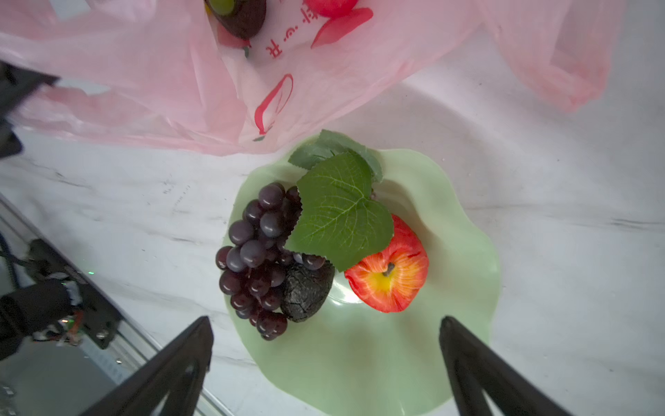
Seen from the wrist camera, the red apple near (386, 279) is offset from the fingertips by 49 millimeters to the right.
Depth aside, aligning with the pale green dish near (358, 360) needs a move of 35 millimeters to the right and 136 millimeters down.
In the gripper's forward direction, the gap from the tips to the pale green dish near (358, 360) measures 67 millimeters.
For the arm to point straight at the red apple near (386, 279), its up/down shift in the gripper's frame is 43 millimeters down.
